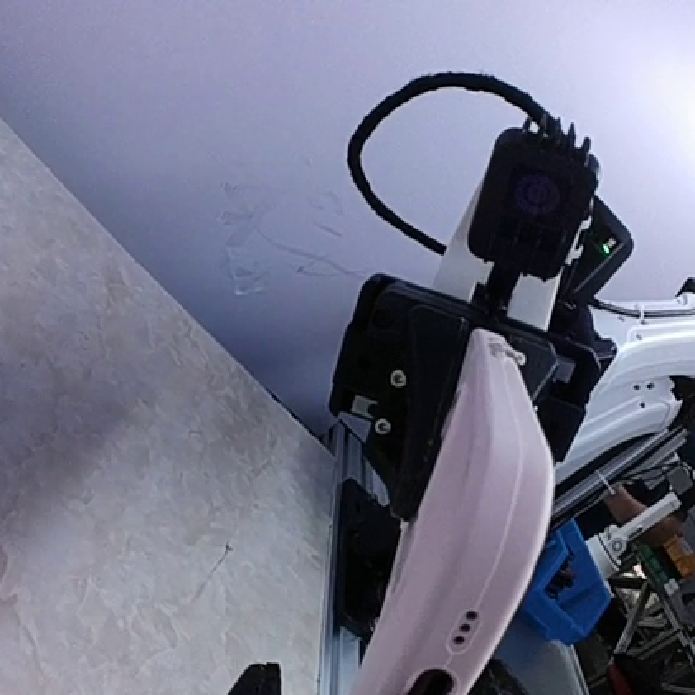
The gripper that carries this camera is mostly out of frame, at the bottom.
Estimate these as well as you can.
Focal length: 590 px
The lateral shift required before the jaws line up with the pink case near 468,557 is 0.012 metres right.
